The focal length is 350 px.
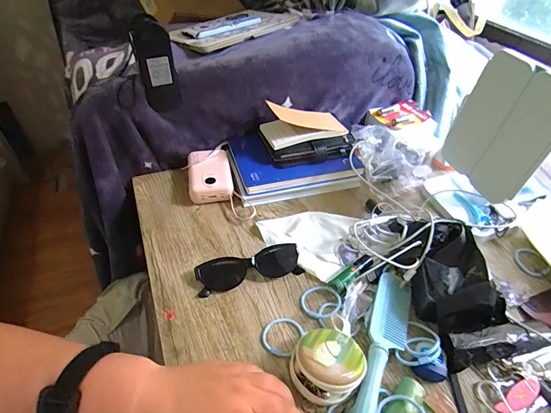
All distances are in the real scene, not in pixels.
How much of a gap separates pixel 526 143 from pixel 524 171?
0.04 m

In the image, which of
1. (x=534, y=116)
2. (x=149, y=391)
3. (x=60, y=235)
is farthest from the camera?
(x=60, y=235)

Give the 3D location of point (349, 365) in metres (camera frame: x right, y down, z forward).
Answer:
(0.074, 0.158, 0.350)

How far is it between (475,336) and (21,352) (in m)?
0.47

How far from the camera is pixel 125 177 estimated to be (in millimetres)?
598

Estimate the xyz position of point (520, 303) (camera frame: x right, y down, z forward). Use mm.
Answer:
(317, 125, 457)

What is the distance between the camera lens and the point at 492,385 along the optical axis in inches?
14.90

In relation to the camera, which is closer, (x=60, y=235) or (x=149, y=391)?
(x=149, y=391)

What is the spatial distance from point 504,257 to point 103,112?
627mm

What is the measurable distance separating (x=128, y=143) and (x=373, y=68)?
1.534ft

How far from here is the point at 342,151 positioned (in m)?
0.61

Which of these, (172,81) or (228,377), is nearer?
(228,377)

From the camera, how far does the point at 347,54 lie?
2.086 ft

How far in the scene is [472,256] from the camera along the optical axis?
426 mm

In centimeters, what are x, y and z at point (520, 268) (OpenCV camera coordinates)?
(35.1, 8.9, 50.6)

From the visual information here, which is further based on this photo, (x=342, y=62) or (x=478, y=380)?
(x=342, y=62)

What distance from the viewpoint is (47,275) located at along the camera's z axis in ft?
4.30

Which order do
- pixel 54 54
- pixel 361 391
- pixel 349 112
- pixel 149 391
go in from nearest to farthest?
pixel 149 391, pixel 361 391, pixel 349 112, pixel 54 54

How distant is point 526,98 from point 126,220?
0.64 meters

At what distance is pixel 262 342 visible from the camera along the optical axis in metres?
0.41

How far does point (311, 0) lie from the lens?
35.62 inches

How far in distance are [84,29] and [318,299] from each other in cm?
116.2

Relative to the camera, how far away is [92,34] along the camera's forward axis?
1140 mm
